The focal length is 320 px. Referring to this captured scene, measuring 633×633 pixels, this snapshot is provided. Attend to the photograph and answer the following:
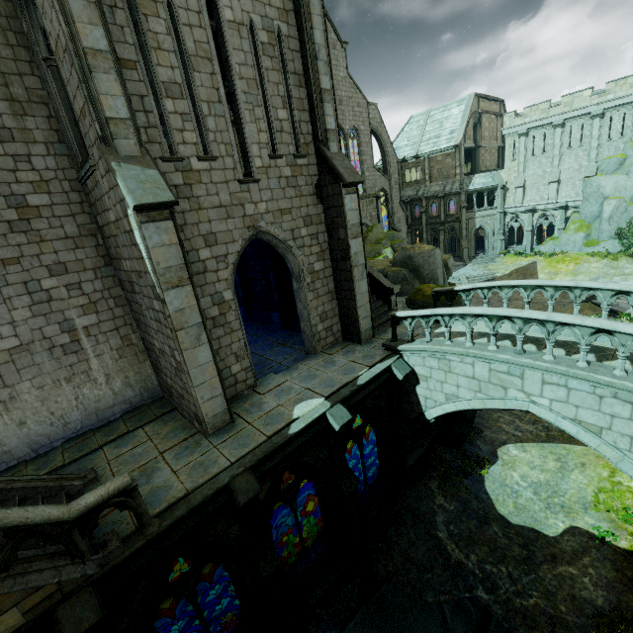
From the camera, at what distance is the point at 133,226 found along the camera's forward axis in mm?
7137

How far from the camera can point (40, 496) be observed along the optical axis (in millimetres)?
6879

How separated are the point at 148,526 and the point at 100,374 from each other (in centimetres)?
572

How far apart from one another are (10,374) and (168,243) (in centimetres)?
611

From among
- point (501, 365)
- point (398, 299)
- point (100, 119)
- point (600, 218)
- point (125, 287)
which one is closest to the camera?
point (100, 119)

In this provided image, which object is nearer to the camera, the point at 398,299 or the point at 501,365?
the point at 501,365

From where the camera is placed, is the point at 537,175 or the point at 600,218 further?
the point at 537,175

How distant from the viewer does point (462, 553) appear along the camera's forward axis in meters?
10.5

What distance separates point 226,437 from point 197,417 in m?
1.02

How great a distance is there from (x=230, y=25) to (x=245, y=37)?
465 mm

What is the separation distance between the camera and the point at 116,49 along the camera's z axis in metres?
6.80

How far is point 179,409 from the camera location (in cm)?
1013

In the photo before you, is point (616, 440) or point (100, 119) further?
point (616, 440)

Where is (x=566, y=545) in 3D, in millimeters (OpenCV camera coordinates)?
(8113, 7438, 10281)

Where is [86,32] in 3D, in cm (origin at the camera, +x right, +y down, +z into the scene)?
(-458, -566, 630)

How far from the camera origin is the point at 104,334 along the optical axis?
10.1m

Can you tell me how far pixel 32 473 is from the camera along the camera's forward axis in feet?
27.3

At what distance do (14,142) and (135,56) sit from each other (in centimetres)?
436

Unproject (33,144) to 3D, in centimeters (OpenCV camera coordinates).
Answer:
(-788, -477, 880)

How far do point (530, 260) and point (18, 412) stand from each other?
142ft

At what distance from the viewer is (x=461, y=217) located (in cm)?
4112

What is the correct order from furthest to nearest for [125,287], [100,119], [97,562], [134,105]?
[125,287] > [134,105] > [100,119] > [97,562]

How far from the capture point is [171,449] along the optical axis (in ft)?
27.7
